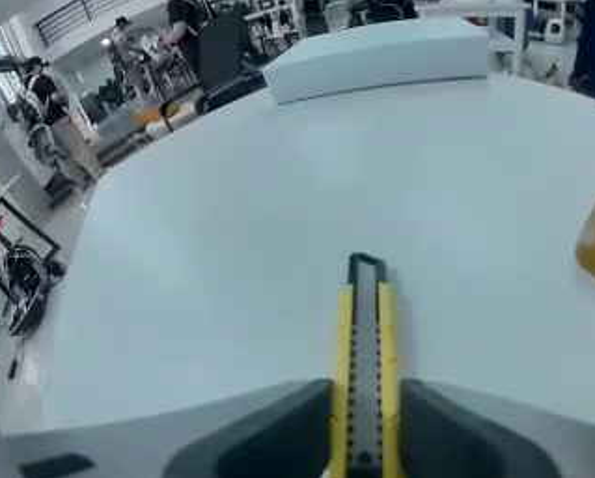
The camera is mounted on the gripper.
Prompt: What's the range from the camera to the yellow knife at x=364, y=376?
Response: 103 millimetres

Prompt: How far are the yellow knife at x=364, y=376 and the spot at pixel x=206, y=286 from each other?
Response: 130 millimetres

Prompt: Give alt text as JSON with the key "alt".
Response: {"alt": "A yellow and black utility knife at a robot gripper over a white table, with people and equipment in the background"}

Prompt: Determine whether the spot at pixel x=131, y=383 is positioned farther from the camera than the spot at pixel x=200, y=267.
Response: no

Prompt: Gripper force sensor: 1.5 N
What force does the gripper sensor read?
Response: 1.5 N

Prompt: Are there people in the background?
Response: Yes, at the upper left.

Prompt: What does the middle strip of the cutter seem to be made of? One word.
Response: Metal

